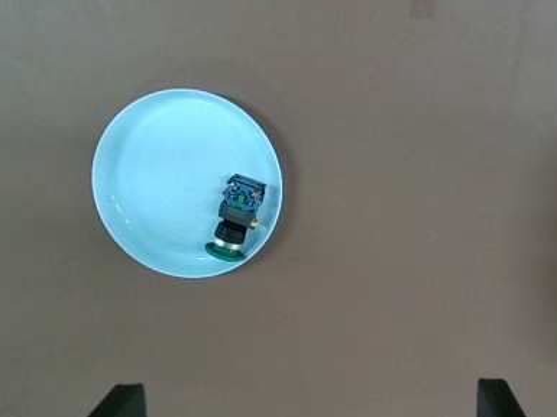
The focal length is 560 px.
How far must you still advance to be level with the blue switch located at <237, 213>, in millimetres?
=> 360 millimetres.
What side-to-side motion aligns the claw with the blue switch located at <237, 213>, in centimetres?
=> 9.5 centimetres left.
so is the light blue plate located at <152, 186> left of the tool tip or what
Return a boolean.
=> True
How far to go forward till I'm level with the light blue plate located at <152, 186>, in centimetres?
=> 38.8 centimetres.
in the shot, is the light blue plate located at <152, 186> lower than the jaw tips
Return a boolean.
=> False.
